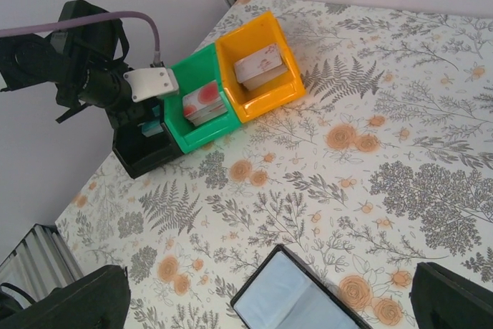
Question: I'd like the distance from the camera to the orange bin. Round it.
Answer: 22 inches

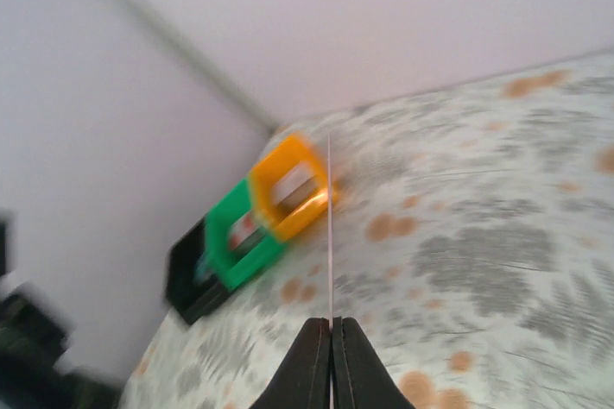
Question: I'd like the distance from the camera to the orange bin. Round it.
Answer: 25 inches

